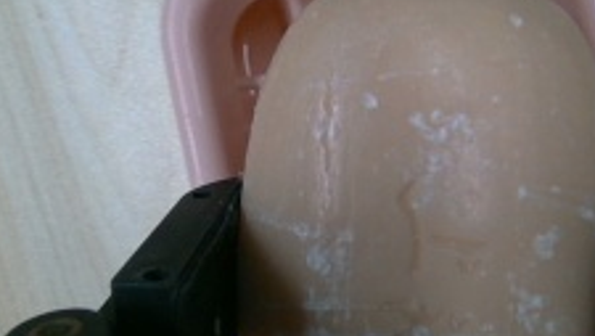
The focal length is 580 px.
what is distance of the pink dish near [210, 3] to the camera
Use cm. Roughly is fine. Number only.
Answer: 11
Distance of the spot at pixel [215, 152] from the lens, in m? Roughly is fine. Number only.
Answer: 0.11
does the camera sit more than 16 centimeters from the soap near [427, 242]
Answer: No
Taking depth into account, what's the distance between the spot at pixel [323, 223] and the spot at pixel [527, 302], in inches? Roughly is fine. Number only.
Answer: 1
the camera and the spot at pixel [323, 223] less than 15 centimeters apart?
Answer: Yes
